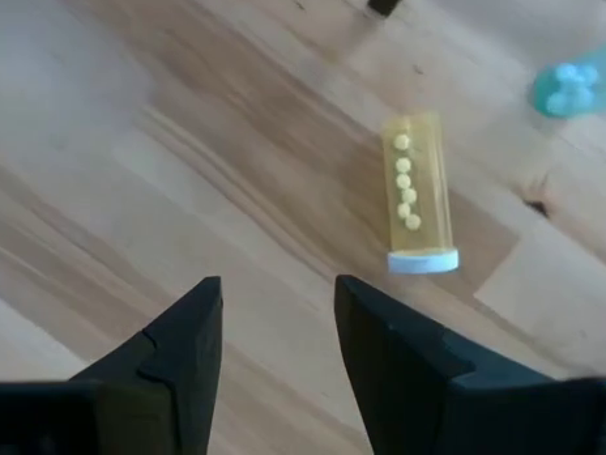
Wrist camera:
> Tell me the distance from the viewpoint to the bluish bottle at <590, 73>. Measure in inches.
6.6 in
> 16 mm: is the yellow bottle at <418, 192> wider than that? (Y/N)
Y
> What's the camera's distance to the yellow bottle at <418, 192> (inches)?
7.3 in
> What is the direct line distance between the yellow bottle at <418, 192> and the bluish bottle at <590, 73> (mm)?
80 mm
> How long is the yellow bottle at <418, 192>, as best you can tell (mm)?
68 mm
